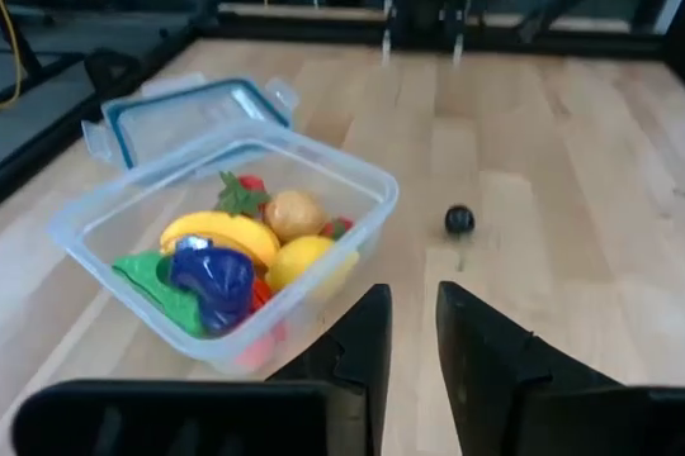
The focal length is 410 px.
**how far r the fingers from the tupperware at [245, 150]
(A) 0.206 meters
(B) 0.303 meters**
B

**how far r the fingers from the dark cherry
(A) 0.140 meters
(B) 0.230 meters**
B

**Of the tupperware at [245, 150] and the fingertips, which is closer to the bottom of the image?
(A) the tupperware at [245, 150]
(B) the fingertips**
B

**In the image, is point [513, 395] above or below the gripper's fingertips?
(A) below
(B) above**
A

